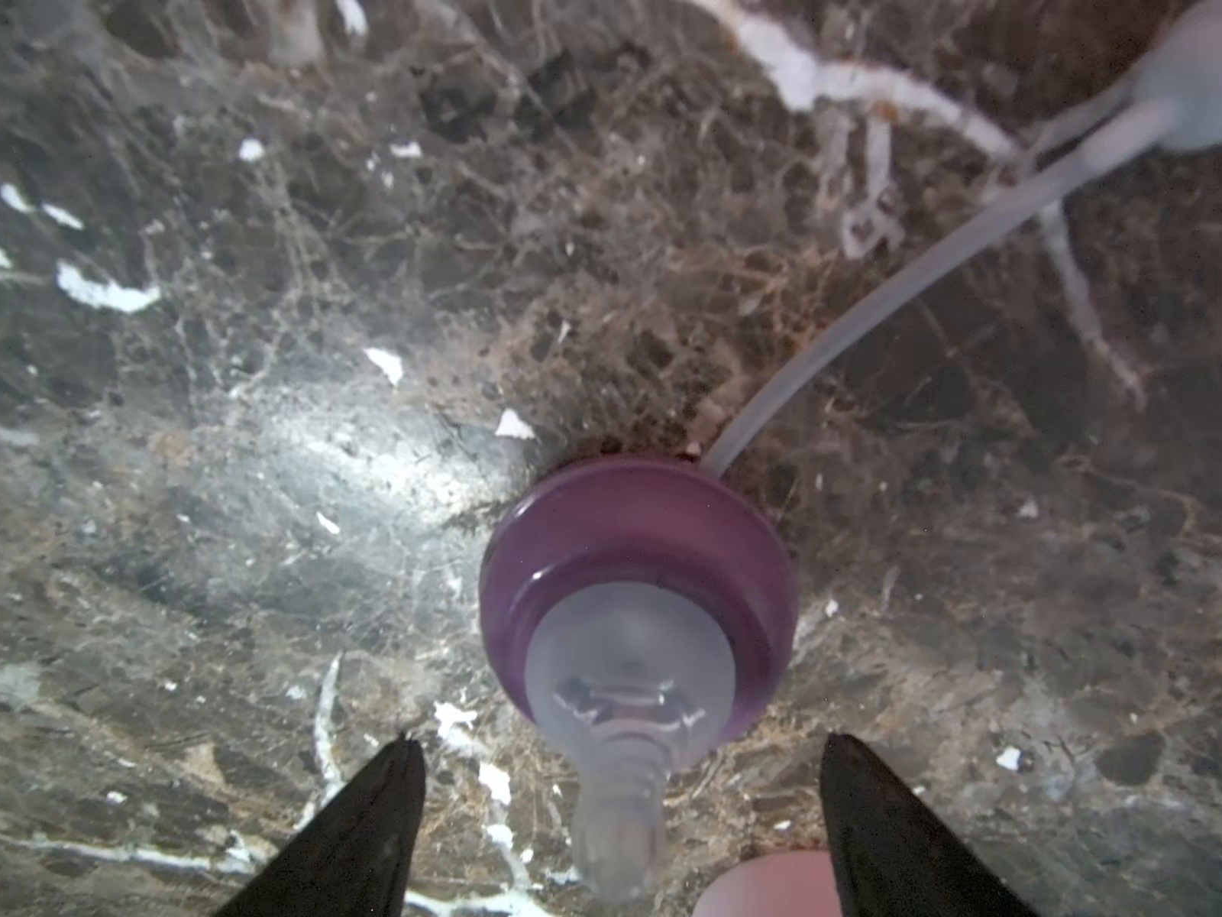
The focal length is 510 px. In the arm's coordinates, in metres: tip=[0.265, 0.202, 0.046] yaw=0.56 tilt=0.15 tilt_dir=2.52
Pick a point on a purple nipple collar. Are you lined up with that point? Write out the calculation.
Purple nipple collar: pixel (638, 589)
Spot straight below the gripper: (624, 644)
Error right in the picture ≈ 0.003 m
Error up in the picture ≈ 0.030 m
Picture right, in the arm's axes = (cos(yaw), sin(yaw)) = (cos(0.56), sin(0.56)) = (0.847, 0.531)
Picture up, in the arm's axes = (-sin(yaw), cos(yaw)) = (-0.531, 0.847)
Move = error right × picture right + error up × picture up = 0.003 × (0.847, 0.531) + 0.030 × (-0.531, 0.847) = (-0.013, 0.027) m
New position = tip + move = (0.265, 0.202) + (-0.013, 0.027) = (0.252, 0.229) m
Length of the move = √((-0.013)² + 0.027²) = 0.030 m
Lined up (within 0.02 m)? 0.030 ≥ 0.02, so no
